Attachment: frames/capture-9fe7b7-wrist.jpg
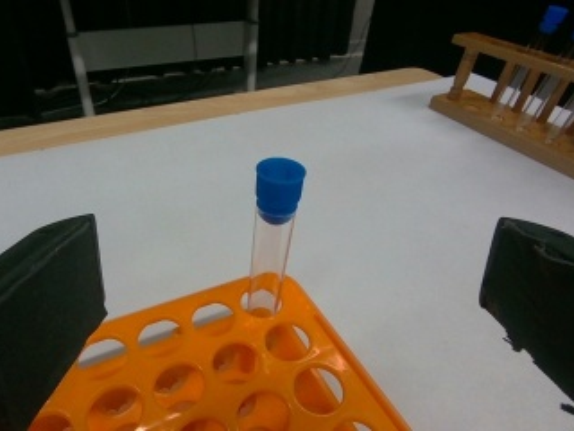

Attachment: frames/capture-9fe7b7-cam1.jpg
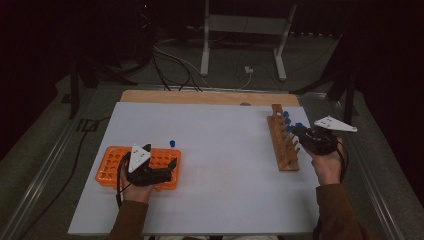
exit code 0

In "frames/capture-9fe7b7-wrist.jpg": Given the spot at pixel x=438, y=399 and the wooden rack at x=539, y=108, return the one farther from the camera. the wooden rack at x=539, y=108
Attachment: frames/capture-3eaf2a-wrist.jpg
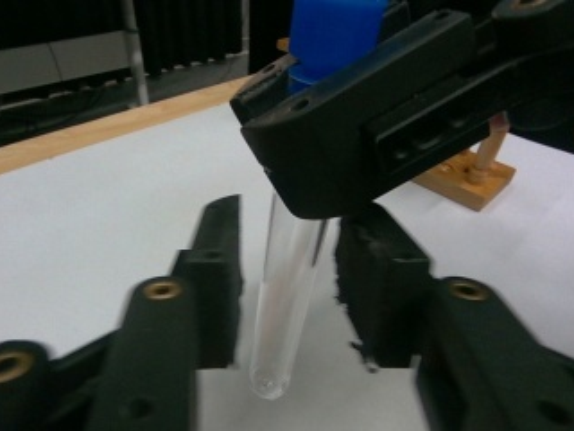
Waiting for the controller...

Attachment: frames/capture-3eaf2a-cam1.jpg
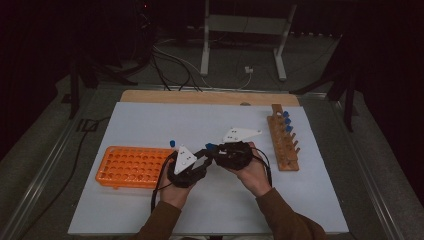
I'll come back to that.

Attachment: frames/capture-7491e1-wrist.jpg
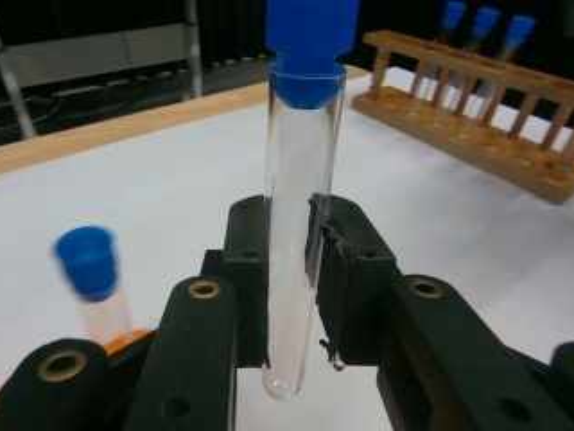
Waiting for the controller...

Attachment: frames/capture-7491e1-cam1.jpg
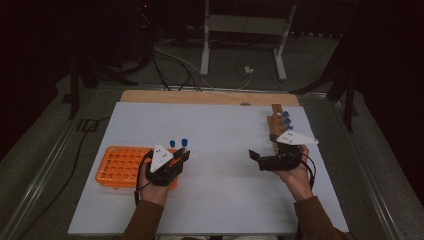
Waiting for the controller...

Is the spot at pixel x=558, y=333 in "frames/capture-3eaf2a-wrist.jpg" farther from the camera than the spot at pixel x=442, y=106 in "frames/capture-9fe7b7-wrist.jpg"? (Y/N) N
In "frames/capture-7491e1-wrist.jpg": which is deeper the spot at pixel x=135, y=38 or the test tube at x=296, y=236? the spot at pixel x=135, y=38
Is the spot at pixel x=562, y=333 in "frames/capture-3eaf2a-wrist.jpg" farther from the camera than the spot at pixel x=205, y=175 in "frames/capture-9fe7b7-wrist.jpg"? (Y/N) N
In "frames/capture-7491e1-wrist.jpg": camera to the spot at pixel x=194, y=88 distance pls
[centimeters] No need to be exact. 181 centimetres
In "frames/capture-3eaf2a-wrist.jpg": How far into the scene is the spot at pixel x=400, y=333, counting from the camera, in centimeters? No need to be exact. 8 centimetres
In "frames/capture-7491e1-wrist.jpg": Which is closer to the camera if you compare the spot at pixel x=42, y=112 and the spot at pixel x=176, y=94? the spot at pixel x=42, y=112
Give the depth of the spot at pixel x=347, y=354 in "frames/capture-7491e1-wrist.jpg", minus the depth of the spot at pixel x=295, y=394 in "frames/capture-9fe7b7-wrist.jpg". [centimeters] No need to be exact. -6 centimetres
